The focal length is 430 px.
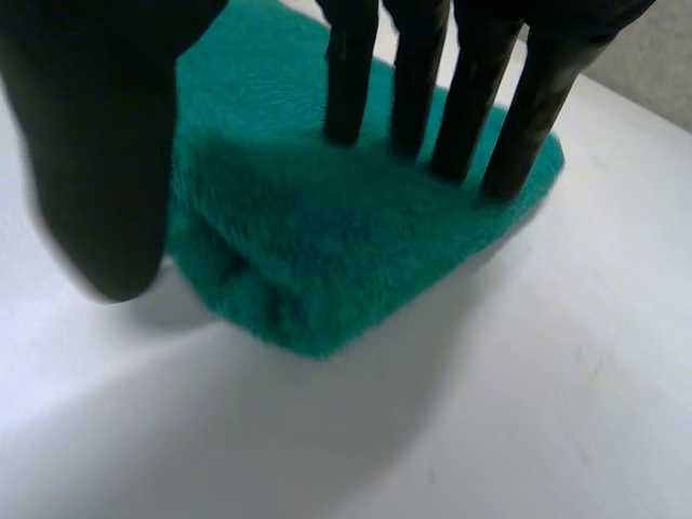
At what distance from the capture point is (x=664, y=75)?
0.54m

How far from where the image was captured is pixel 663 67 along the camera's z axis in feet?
1.76

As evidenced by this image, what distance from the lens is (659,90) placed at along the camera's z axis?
21.55 inches

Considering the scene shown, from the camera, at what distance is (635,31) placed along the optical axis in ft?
1.79

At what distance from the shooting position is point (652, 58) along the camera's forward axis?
1.777 ft

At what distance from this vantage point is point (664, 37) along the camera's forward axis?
1.731ft
